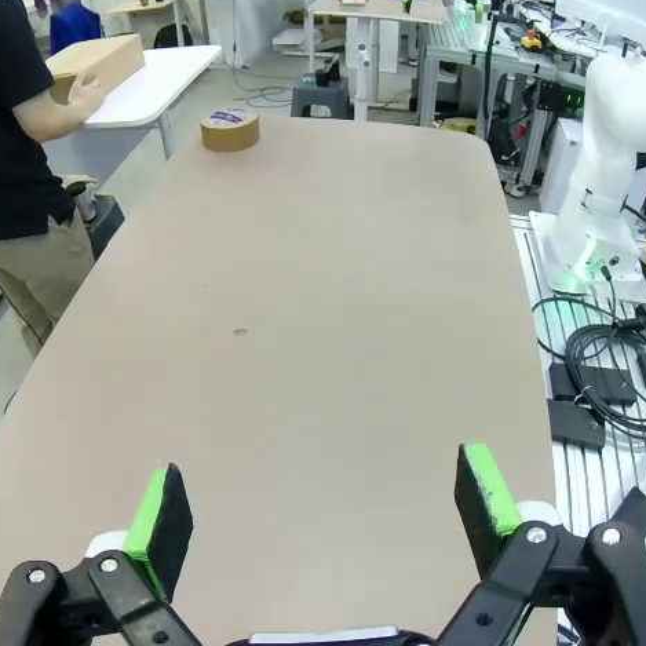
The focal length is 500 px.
**If the gripper fingers can only open to 52 millimeters, is the tape roll too wide to fit between them?
a. No
b. Yes**
b. Yes

**Moving the box near x=109, y=59 toward the tape roll: is that a move to the left or to the right in this view?
a. left
b. right**
b. right

